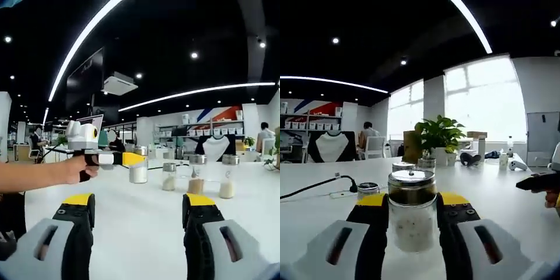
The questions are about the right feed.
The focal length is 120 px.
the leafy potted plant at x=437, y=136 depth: 86.5 cm
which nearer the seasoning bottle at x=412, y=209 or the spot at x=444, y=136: The seasoning bottle at x=412, y=209
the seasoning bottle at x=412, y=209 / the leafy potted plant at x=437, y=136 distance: 79.1 cm
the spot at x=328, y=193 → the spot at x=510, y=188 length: 63.7 cm
